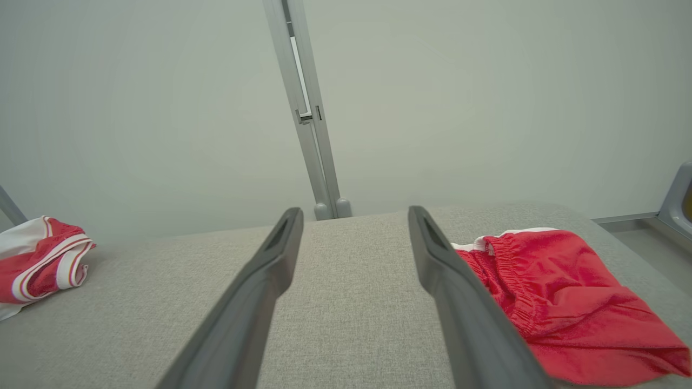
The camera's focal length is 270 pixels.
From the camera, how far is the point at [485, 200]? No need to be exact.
70 cm
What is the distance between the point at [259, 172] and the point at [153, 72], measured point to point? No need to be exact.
30 cm
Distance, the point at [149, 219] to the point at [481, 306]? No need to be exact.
88 cm
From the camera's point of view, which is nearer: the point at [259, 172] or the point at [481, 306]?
The point at [481, 306]
